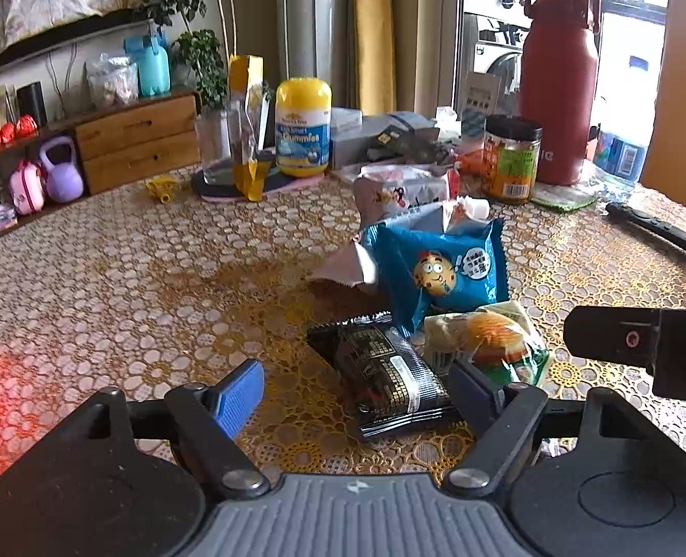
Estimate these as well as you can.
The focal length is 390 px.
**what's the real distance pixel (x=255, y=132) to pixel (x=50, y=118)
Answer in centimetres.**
Straight line: 156.5 cm.

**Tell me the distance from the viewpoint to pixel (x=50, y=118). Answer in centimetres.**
Close to 122.7 cm.

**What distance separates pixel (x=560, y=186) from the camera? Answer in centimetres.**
Approximately 40.9 cm.

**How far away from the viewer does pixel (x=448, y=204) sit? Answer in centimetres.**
Maybe 24.4 cm.

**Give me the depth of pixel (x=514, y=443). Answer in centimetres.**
About 6.9 cm from the camera.

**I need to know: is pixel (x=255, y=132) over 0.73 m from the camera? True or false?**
false

